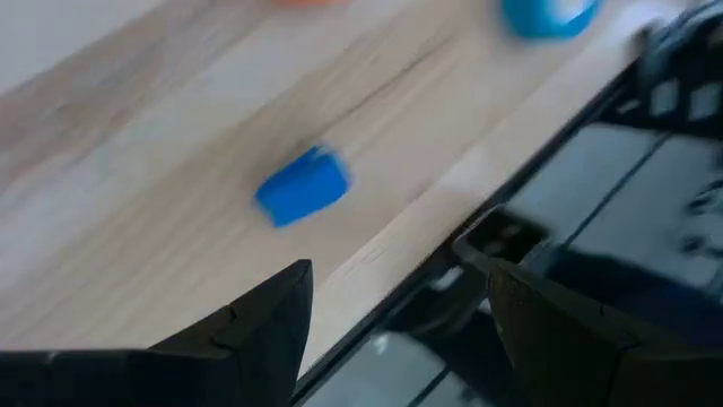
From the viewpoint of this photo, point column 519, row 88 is 23 centimetres away.
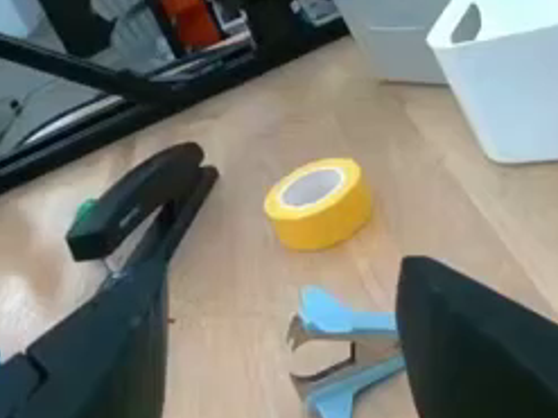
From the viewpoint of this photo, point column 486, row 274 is 36 centimetres away.
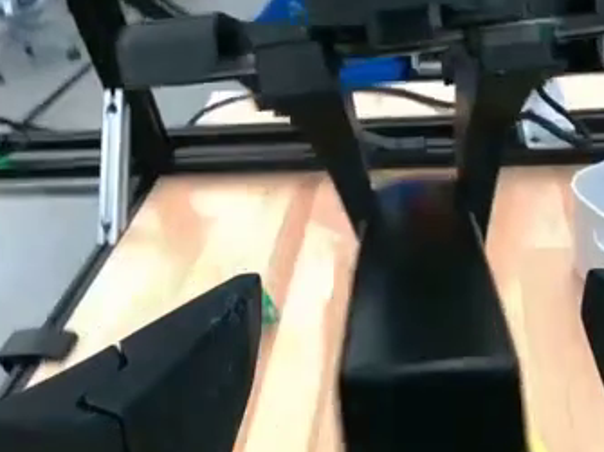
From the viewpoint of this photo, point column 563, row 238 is 48 centimetres away.
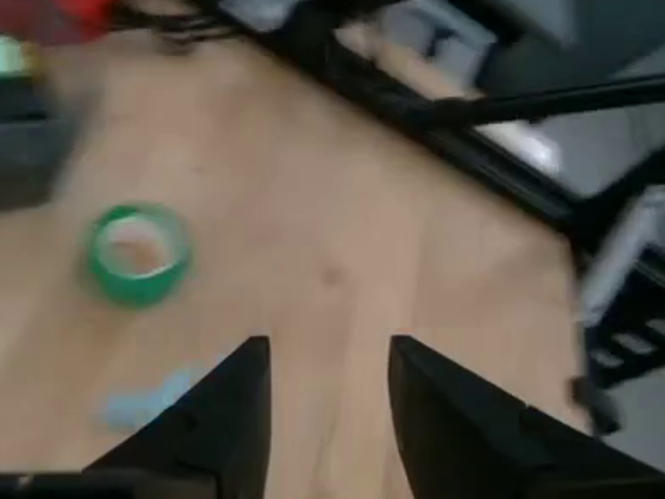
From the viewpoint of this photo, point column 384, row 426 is 37 centimetres away.
